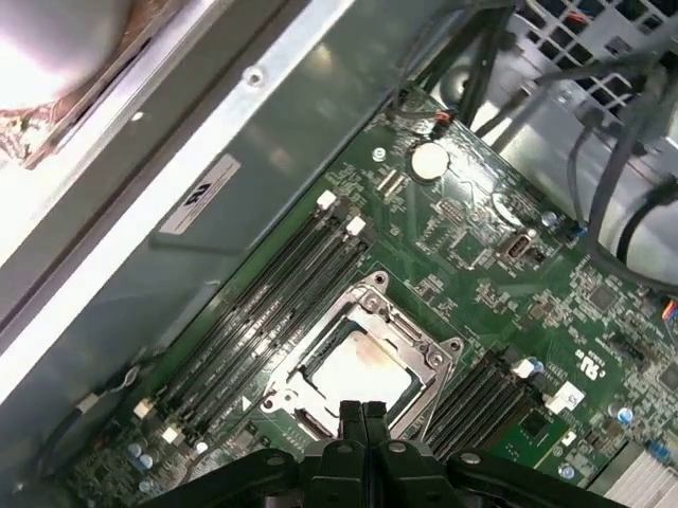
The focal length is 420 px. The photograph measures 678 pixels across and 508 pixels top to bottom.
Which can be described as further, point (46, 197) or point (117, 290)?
point (46, 197)

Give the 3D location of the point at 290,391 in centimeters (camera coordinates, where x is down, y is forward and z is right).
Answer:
(7.2, 22.8, -2.5)

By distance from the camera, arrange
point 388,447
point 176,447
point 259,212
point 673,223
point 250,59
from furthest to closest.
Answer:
point 673,223 > point 176,447 > point 259,212 > point 388,447 > point 250,59

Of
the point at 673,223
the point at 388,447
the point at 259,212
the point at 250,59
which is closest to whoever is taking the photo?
the point at 250,59

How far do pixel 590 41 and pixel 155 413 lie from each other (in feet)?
0.969

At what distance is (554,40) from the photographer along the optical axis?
8.80 inches

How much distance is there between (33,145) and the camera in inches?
10.05

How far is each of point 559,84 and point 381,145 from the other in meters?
0.111

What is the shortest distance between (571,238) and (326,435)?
173mm

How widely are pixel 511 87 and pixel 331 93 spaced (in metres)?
0.150

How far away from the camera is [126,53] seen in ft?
0.835

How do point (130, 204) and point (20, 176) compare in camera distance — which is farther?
point (20, 176)

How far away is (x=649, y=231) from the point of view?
24.4 centimetres

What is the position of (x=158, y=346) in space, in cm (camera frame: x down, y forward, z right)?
(4.9, 23.1, -9.8)

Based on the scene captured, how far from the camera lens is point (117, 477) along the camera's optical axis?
0.777ft

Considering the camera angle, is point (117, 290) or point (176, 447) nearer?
point (117, 290)

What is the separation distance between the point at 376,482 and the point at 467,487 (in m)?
0.023

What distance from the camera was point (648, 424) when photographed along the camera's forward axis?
23.0cm

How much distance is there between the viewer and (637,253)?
244 millimetres

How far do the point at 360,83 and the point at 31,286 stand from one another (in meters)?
0.140

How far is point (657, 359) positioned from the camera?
230 mm

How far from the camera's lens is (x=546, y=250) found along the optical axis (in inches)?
9.15

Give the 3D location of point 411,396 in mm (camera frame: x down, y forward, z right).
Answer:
(75, 228, 41)
